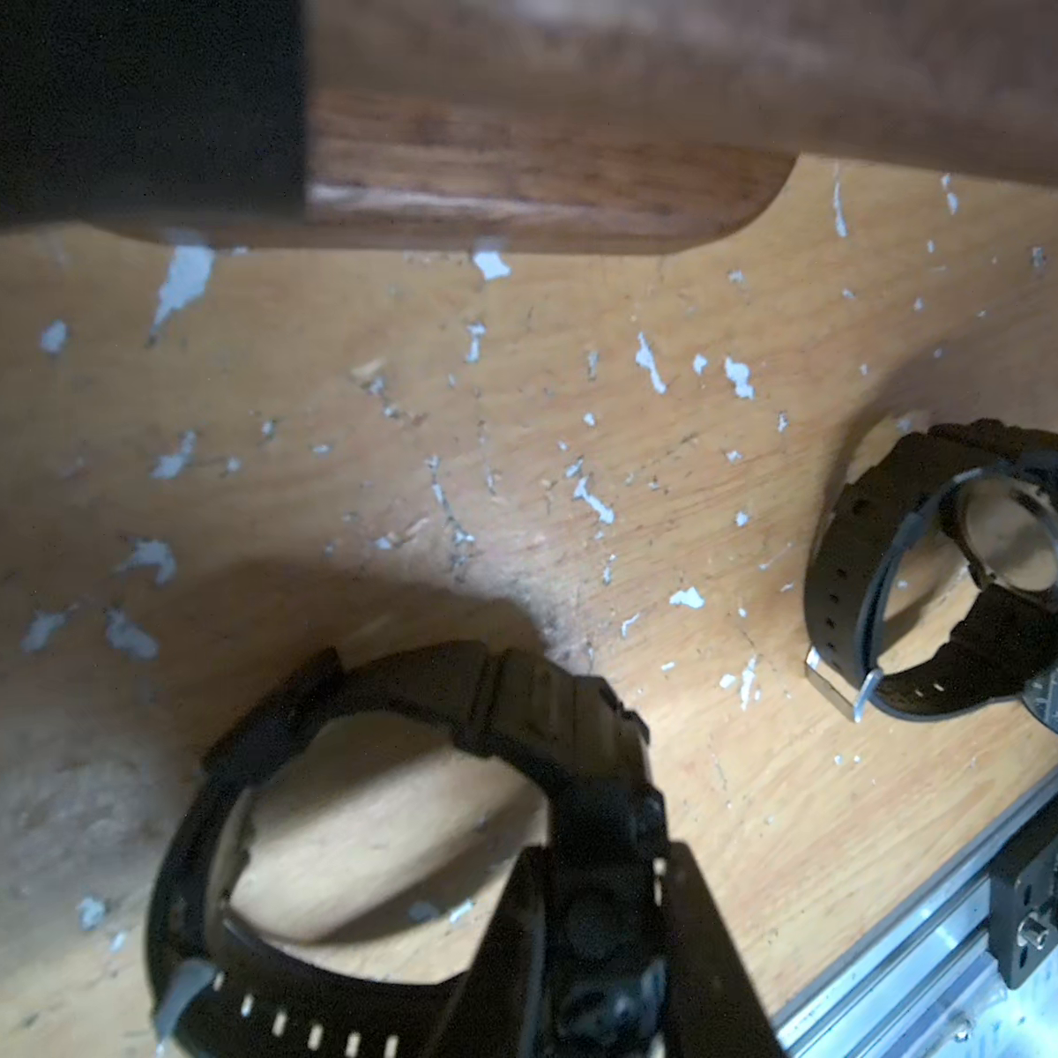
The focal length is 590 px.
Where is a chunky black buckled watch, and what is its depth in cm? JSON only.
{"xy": [1022, 494], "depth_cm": 14.8}
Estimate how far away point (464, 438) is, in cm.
10.9
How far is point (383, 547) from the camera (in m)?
0.107
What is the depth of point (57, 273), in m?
0.079
